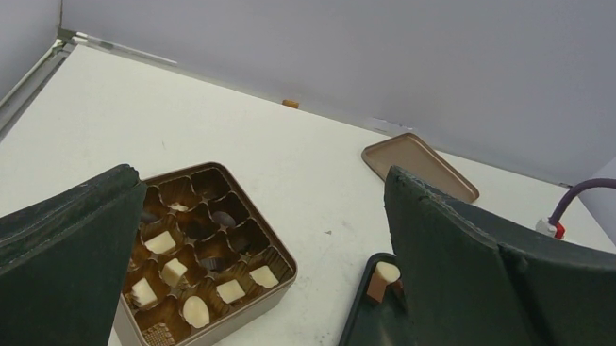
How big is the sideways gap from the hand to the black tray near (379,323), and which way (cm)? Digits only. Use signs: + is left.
-13.6
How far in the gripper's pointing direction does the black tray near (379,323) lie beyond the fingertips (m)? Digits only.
0.048
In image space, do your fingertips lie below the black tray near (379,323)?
no
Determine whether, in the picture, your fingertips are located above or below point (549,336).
above
